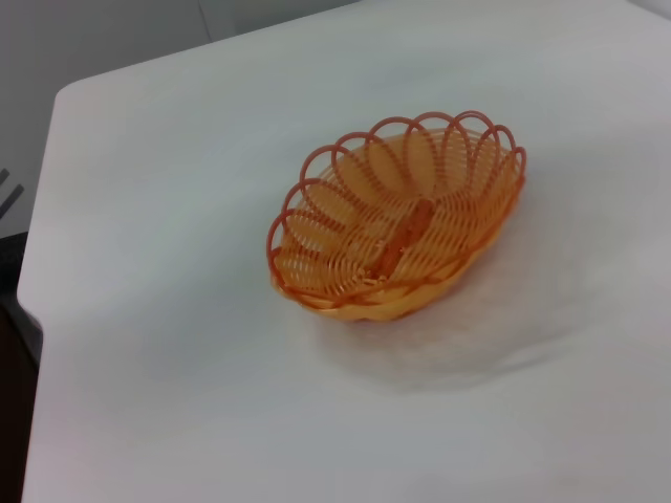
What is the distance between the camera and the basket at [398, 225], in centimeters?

About 41.0 centimeters.

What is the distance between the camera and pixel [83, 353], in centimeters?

About 38.6 centimeters.

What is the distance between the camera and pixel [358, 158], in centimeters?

About 44.3 centimeters.

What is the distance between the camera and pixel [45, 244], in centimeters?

About 48.9 centimeters.

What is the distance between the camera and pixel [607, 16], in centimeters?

About 63.1 centimeters.

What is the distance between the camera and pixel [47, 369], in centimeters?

About 38.1 centimeters.

